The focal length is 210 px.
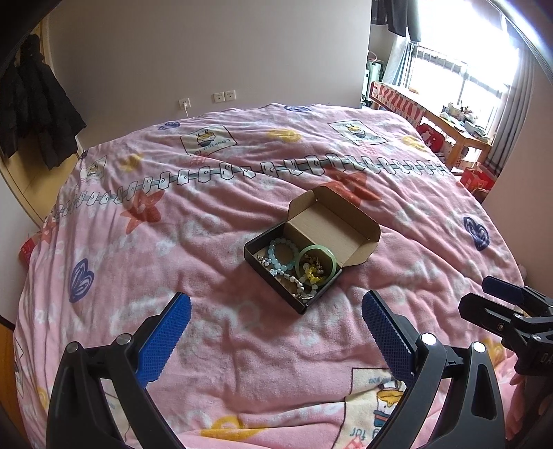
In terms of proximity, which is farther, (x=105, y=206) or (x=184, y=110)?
(x=184, y=110)

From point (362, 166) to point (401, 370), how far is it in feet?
1.834

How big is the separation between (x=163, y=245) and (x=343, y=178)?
18.29 inches

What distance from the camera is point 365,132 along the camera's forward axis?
27.32 inches

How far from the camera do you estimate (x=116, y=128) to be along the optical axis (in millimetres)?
1327

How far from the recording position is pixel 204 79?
1268 millimetres

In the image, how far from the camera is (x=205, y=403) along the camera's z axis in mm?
248

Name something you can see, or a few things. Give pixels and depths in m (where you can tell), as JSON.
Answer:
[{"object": "small black cardboard box", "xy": [273, 276]}, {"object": "pink bedspread", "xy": [173, 241], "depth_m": 0.426}, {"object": "white bead string", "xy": [294, 279]}, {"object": "pale blue bead bracelet", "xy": [277, 247]}, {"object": "wooden table", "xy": [455, 133]}, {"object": "green bangle", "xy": [317, 247]}]

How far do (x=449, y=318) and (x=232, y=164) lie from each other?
670 millimetres

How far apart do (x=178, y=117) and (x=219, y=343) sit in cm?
181.7

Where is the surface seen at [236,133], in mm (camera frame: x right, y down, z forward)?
(-134, -359, 658)

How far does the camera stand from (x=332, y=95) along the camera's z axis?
1515 millimetres

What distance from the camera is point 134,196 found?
0.508m

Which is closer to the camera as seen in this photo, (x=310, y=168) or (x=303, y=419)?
(x=303, y=419)

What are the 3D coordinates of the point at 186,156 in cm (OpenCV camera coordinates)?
(-28.1, -25.8, 60.0)

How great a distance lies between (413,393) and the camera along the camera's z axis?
1.63 inches

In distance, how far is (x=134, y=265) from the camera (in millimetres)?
380
